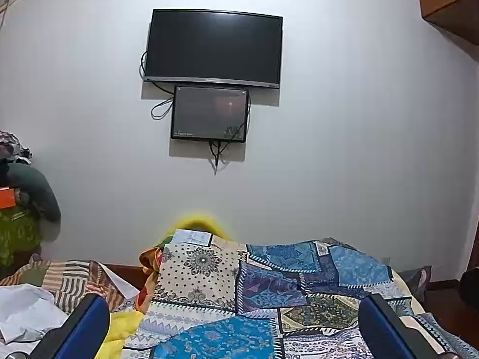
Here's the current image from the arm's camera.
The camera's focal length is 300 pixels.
Which side of the white cloth at 3,327 would you tap to send it toward the middle of the picture, left or right? Answer in JSON.
=> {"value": "left"}
To set a sponge in the opposite half of the image from the part of the white cloth at 3,327, should the robot put it in the left or right half? Answer in JSON.
=> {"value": "right"}
